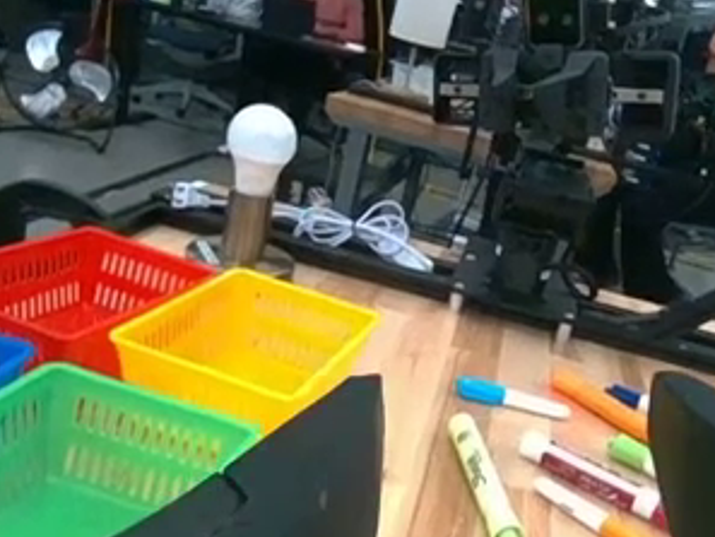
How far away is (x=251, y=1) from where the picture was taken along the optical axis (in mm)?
4162

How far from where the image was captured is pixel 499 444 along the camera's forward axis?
0.520 m

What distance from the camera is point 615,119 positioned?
0.569 metres

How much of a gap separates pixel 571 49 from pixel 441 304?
27.8 centimetres

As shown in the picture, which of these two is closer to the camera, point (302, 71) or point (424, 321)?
point (424, 321)

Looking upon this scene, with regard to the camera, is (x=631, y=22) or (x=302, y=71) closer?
(x=631, y=22)

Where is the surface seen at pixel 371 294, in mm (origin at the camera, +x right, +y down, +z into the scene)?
(16, 25, 740)

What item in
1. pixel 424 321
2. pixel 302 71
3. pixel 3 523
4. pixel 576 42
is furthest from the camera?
pixel 302 71

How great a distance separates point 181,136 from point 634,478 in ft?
15.821

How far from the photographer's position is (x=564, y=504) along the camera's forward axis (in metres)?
0.460

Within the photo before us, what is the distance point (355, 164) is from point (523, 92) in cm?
168.2

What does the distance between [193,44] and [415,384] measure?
4.472 meters

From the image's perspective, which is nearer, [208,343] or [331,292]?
[208,343]

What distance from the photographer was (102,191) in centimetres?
375.4

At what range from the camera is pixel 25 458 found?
38.6cm

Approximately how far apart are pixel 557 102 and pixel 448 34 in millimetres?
1754

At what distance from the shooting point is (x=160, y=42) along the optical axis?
15.671ft

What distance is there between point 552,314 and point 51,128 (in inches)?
170.17

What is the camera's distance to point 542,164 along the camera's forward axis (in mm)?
701

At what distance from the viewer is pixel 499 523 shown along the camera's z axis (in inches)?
16.37

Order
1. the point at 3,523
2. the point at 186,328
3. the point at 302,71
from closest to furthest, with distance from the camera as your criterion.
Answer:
the point at 3,523 < the point at 186,328 < the point at 302,71

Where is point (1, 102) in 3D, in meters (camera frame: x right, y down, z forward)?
(-1.948, -0.918, 4.570)

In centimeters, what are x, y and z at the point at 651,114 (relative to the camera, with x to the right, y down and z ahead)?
(21.8, -11.4, 55.7)
